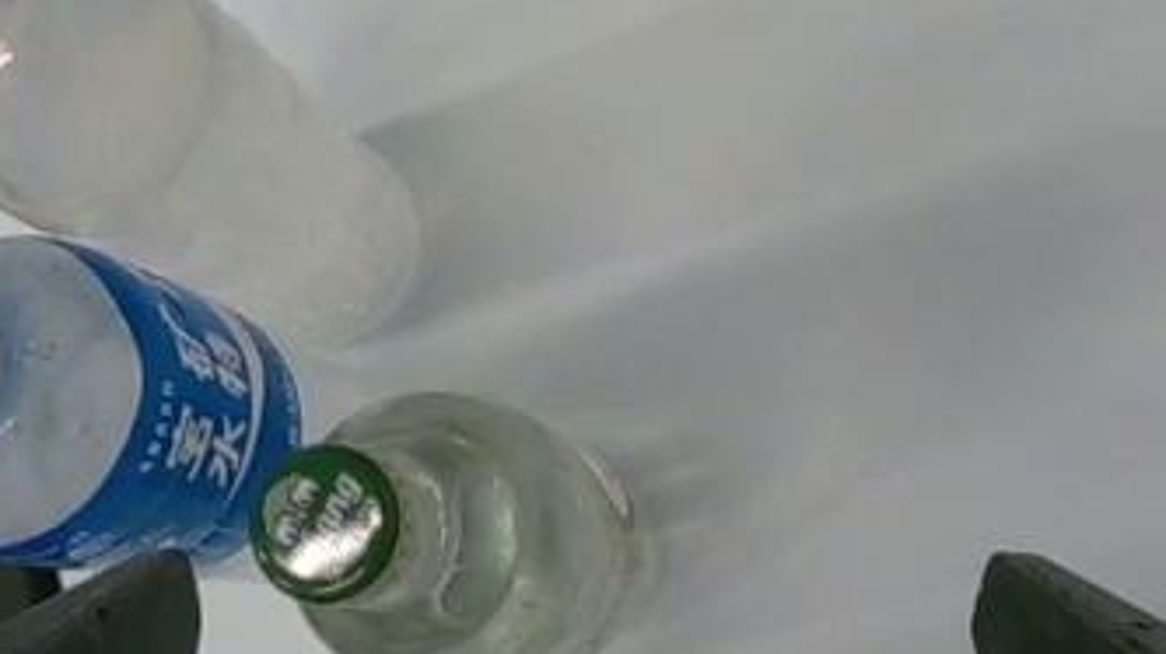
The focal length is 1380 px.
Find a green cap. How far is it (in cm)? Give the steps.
Position in the image: (323, 519)
Edge pixels: (325, 445), (325, 603)
Apparent span = 603 - 445 = 158 px
True span ≈ 2.6 cm
Depth = focal length × true span / apparent span = 1380 × 2.6 / 158 = 22.7 cm
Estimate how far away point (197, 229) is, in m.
0.304
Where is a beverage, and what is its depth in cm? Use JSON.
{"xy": [61, 68], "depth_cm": 25.3}
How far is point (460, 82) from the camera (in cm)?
41.7
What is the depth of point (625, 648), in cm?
38.5
